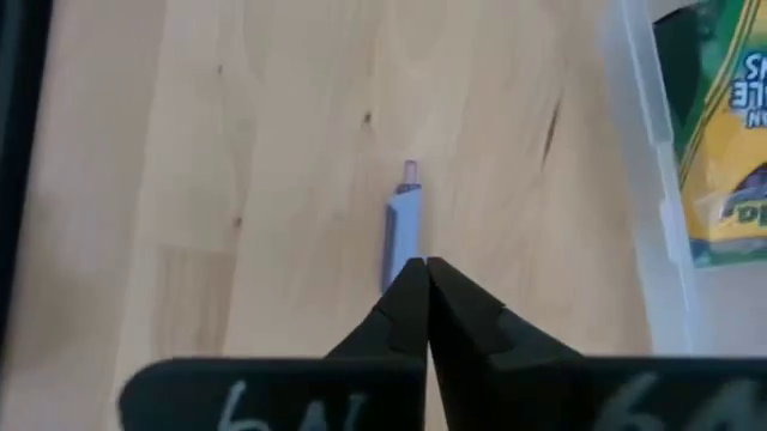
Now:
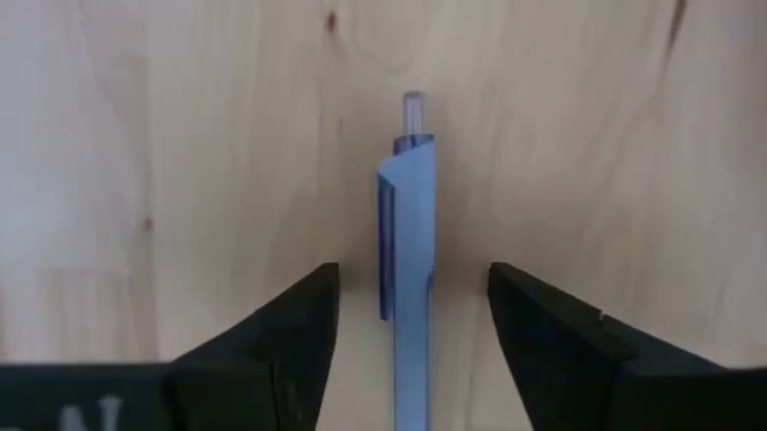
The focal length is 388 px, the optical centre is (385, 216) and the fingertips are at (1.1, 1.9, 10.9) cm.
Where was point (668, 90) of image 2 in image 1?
[543, 179]
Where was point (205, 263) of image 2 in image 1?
[272, 251]
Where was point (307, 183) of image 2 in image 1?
[340, 207]
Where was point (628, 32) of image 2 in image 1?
[524, 146]
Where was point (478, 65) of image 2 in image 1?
[447, 150]
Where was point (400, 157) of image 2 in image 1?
[401, 195]
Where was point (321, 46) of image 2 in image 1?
[360, 130]
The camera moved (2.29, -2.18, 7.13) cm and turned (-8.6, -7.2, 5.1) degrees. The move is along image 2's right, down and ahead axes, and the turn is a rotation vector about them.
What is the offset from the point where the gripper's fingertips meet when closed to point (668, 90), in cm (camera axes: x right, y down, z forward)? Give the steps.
In image 1: (543, 179)
Lens distortion: small
Corrected for the turn = (543, 179) rotated by (8.6, 7.2, -5.1) degrees = (602, 97)
Parallax in x = 602 - 668 = -66 px
Pixels from centre = 602 - 385 = 217 px
Depth = (focal length * move right - pixels from centre * move ahead) / parallax = (388 * 2.29 - 217 * 7.13) / (-66) = (888.52 - 1547.21) / (-66) = -658.69 / (-66) = 10.0 cm
Right of the camera = (x - centre x) * depth / focal length = (668 - 385) * 10.0 / 388 = 7.3 cm
Down from the camera = (y - centre y) * depth / focal length = (90 - 216) * 10.0 / 388 = -3.2 cm
Offset = (right, down, depth) - fingertips = (7.3, -3.2, 10.0) - (1.1, 1.9, 10.9) = (6.2, -5.1, -0.9) cm
Between the fingers? no
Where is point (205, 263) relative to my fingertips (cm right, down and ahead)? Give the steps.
In image 1: (272, 251)
Lens distortion: small
Corrected for the turn = (272, 251) rotated by (8.6, 7.2, -5.1) degrees = (324, 200)
Parallax in x = 324 - 205 = 119 px
Pixels from centre = 324 - 385 = -61 px
Depth = (focal length * move right - pixels from centre * move ahead) / parallax = (388 * 2.29 - (-61) * 7.13) / 119 = (888.52 - (-434.93)) / 119 = 1323.45 / 119 = 11.1 cm
Right of the camera = (x - centre x) * depth / focal length = (205 - 385) * 11.1 / 388 = -5.1 cm
Down from the camera = (y - centre y) * depth / focal length = (263 - 216) * 11.1 / 388 = 1.3 cm
Offset = (right, down, depth) - fingertips = (-5.1, 1.3, 11.1) - (1.1, 1.9, 10.9) = (-6.2, -0.6, 0.2) cm
Between the fingers? no
